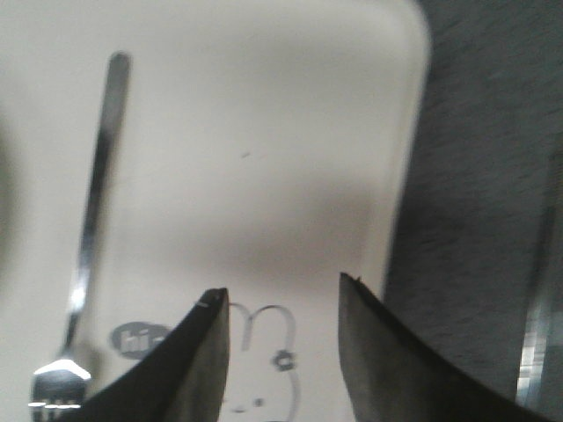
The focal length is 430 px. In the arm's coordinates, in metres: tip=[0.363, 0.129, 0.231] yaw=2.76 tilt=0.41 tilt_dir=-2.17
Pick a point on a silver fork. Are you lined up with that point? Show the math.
Silver fork: pixel (59, 381)
Going straight down, the gripper lands at: (268, 272)
Error right in the picture ≈ -0.094 m
Error up in the picture ≈ -0.043 m
Picture right, in the arm's axes = (cos(yaw), sin(yaw)) = (cos(2.76), sin(2.76)) = (-0.928, 0.372)
Picture up, in the arm's axes = (-sin(yaw), cos(yaw)) = (-0.372, -0.928)
Move = error right * picture right + error up * picture up = -0.094 * (-0.928, 0.372) + (-0.043) * (-0.372, -0.928) = (0.103, 0.005) m
New position = tip + move = (0.363, 0.129) + (0.103, 0.005) = (0.466, 0.134) m
Distance to move = sqrt(0.103^2 + 0.005^2) = 0.103 m
Lined up (within 0.02 m)? 0.103 >= 0.02, so no
